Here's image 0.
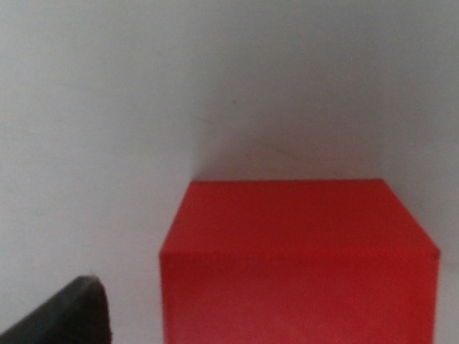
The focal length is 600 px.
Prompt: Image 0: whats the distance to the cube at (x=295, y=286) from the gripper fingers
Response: Roughly 2.0 centimetres

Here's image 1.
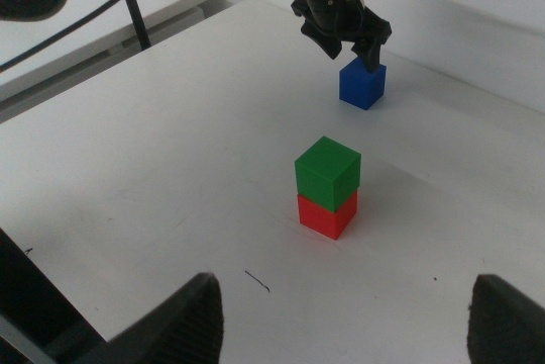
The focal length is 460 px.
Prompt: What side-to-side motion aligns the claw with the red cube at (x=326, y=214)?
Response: Left: 0.2 centimetres

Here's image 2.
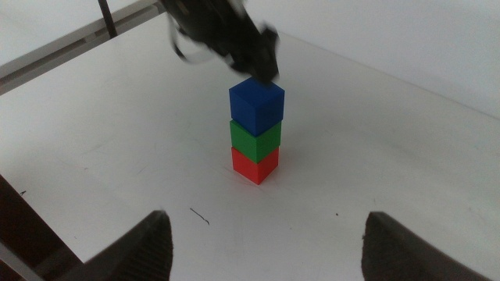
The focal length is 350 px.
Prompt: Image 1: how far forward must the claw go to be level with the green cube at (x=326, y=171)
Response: Roughly 33.2 centimetres

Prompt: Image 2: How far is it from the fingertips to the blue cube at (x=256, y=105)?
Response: Roughly 29.8 centimetres

